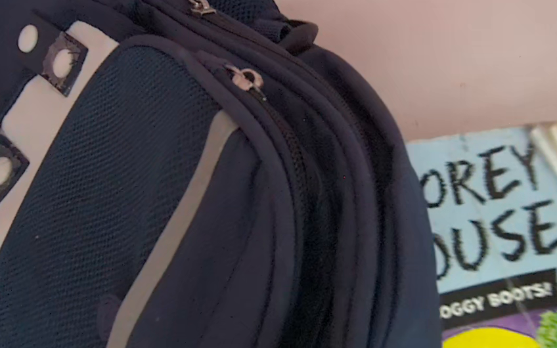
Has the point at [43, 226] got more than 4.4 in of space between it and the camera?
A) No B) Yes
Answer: B
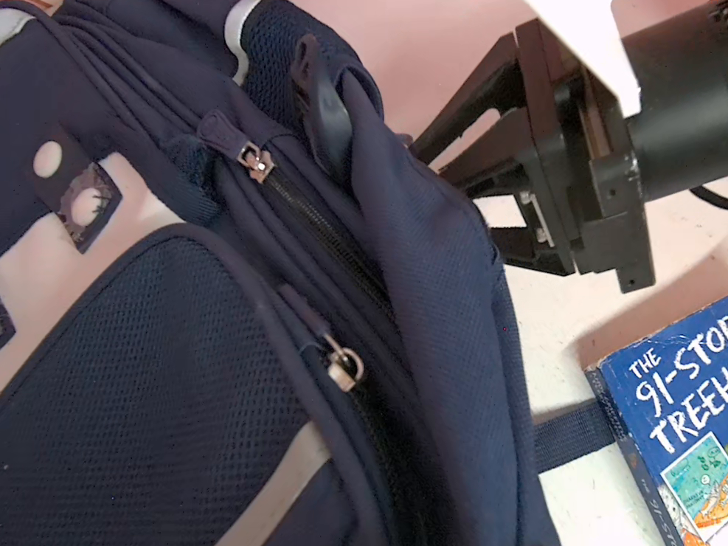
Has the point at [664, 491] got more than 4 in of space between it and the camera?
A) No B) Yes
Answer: B
